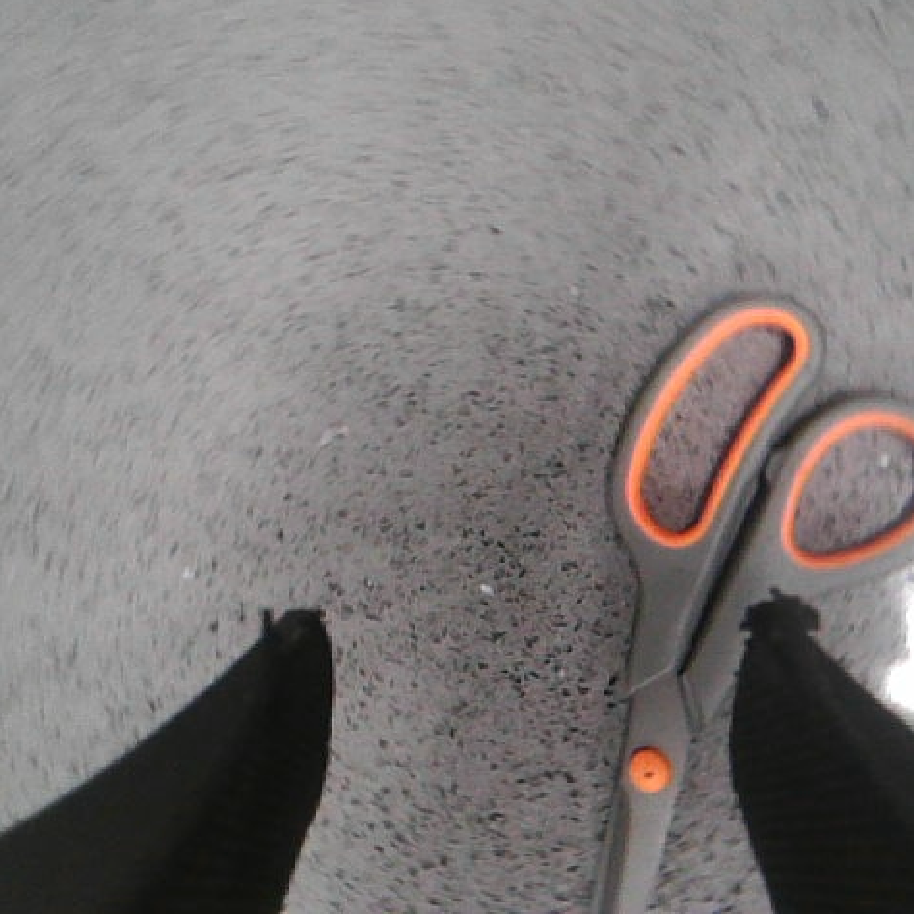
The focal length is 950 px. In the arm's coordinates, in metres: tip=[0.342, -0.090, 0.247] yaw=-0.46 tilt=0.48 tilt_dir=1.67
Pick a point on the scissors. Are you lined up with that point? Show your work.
Scissors: pixel (714, 567)
Going straight down, the gripper lands at: (655, 573)
Error right in the image ≈ 0.015 m
Error up in the image ≈ 0.002 m
Image right, in the arm's axes = (cos(yaw), sin(yaw)) = (cos(-0.46), sin(-0.46)) = (0.896, -0.444)
Image up, in the arm's axes = (-sin(yaw), cos(yaw)) = (0.444, 0.896)
Move = error right × image right + error up × image up = 0.015 × (0.896, -0.444) + 0.002 × (0.444, 0.896) = (0.014, -0.005) m
Target = tip + move = (0.342, -0.090) + (0.014, -0.005) = (0.356, -0.095) m
Distance to move = √(0.014² + (-0.005)²) = 0.015 m
Lined up (within 0.02 m)? 0.015 < 0.02, so yes
